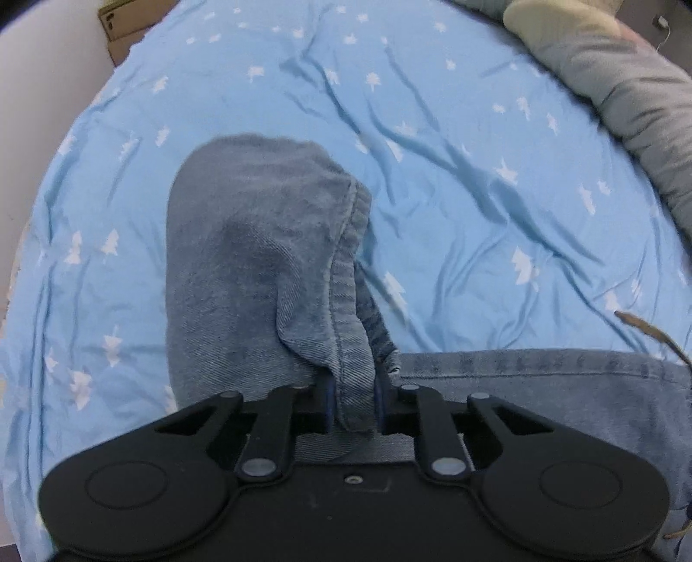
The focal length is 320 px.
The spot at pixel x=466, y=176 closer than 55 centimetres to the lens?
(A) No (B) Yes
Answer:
(B) Yes
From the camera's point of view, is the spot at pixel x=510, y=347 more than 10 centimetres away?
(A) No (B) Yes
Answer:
(B) Yes
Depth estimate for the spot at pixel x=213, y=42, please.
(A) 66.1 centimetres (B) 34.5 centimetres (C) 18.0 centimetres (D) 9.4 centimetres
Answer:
(B) 34.5 centimetres
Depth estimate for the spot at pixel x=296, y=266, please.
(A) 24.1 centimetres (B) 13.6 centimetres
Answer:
(B) 13.6 centimetres
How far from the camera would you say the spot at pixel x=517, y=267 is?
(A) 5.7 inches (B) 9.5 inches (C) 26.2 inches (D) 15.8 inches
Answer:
(B) 9.5 inches
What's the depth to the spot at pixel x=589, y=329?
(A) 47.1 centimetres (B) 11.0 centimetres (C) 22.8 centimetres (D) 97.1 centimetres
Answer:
(C) 22.8 centimetres
